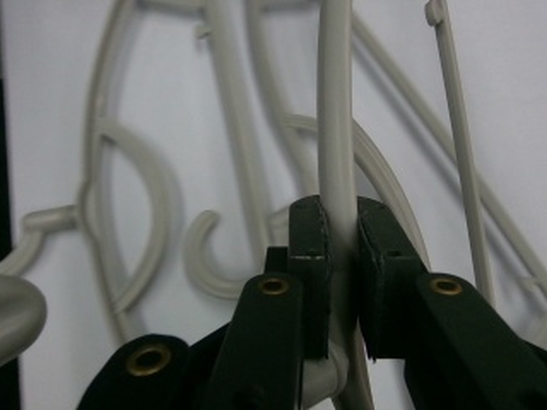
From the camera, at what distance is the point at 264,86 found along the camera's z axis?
264mm

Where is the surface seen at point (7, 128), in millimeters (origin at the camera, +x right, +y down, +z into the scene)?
(-165, -48, 245)

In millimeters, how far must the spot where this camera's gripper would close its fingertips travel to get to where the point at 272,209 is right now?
130

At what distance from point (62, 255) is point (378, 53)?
0.824 ft

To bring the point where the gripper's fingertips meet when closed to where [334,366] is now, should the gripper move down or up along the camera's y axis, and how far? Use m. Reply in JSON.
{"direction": "down", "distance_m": 0.030}

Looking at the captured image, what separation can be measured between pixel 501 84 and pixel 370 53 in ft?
0.352

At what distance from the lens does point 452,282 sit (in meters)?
0.069

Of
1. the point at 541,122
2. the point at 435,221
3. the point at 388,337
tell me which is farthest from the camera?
the point at 541,122

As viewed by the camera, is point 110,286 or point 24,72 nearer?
point 110,286

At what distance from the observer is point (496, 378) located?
1.83 inches

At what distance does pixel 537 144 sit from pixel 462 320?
0.274 meters

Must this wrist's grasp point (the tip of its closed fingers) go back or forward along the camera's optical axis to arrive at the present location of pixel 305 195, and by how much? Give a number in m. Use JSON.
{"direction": "forward", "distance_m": 0.132}

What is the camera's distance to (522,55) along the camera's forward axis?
11.21 inches

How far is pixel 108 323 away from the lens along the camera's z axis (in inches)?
8.40

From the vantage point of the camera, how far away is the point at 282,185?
0.803 ft

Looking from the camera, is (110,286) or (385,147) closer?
(110,286)

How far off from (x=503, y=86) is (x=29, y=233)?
0.342 metres

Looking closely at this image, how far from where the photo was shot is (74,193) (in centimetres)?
23.5

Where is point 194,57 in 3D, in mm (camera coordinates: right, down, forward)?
(-55, -105, 267)

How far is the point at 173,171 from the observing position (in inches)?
9.58

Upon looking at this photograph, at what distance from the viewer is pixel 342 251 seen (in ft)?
0.292

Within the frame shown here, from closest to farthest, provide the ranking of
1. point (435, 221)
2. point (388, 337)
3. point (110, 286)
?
point (388, 337) → point (110, 286) → point (435, 221)

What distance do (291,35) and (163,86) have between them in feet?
0.332

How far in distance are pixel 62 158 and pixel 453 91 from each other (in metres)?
0.276

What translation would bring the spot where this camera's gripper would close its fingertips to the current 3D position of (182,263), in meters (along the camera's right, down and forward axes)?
(-0.072, 0.029, 0.117)

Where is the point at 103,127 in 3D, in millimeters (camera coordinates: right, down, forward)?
(-108, -50, 247)
